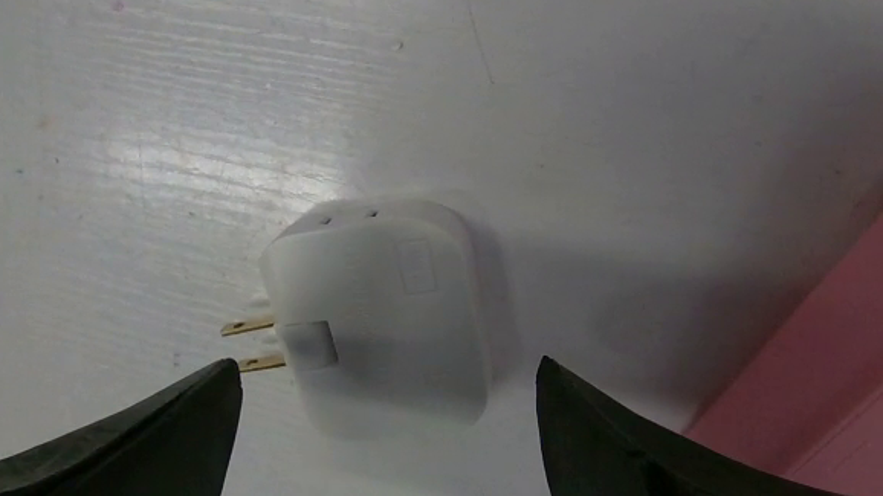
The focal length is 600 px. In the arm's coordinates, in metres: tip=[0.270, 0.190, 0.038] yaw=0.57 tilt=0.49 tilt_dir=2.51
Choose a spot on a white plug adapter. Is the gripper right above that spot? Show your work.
White plug adapter: pixel (371, 287)
Where the gripper would land: (393, 354)
Error right in the image ≈ -0.006 m
Error up in the image ≈ 0.019 m
Image right, in the arm's axes = (cos(yaw), sin(yaw)) = (cos(0.57), sin(0.57)) = (0.842, 0.540)
Image up, in the arm's axes = (-sin(yaw), cos(yaw)) = (-0.540, 0.842)
Move = error right × image right + error up × image up = -0.006 × (0.842, 0.540) + 0.019 × (-0.540, 0.842) = (-0.015, 0.013) m
Target = tip + move = (0.270, 0.190) + (-0.015, 0.013) = (0.255, 0.203) m
Distance to move = √((-0.015)² + 0.013²) = 0.01985 m
Lined up (within 0.02 m)? 0.01985 < 0.02, so yes
